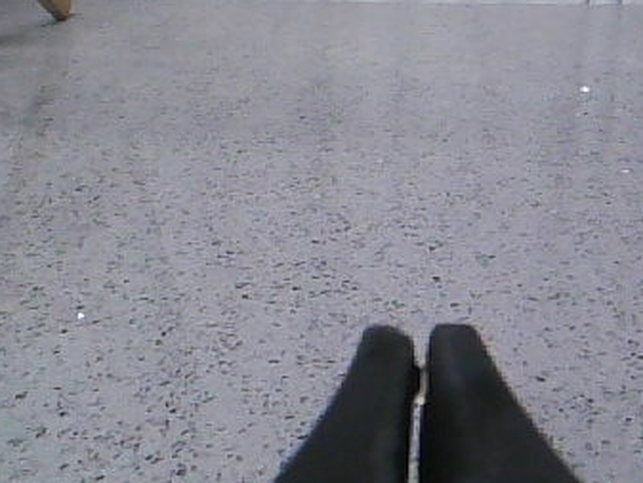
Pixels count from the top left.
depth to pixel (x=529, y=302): 31.3 cm
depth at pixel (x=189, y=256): 35.4 cm
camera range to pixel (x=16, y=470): 26.0 cm
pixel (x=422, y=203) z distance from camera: 38.2 cm
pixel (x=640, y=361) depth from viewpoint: 28.1 cm
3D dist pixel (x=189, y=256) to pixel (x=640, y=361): 16.4 cm
